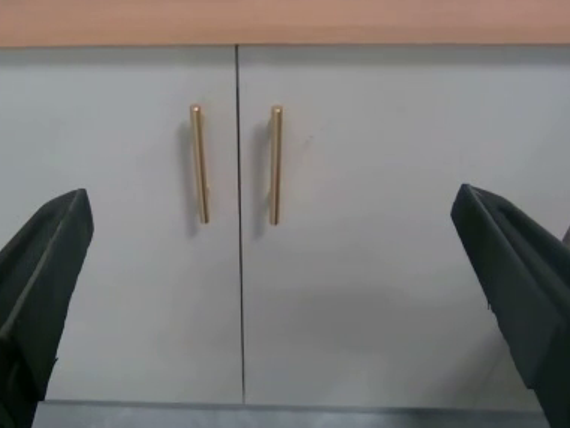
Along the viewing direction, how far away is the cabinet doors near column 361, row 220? The depth is 24 in.
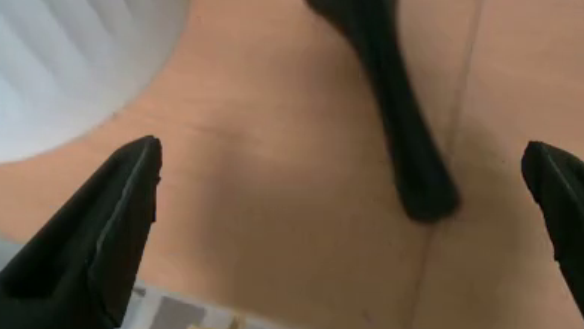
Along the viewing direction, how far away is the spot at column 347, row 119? The depth is 9 in.
